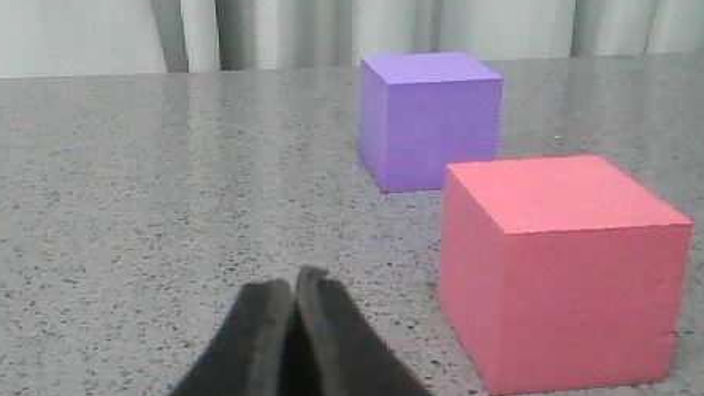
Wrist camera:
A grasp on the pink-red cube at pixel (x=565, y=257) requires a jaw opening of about 3.3 in.
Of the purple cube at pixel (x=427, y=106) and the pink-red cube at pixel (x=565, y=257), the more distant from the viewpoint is the purple cube.
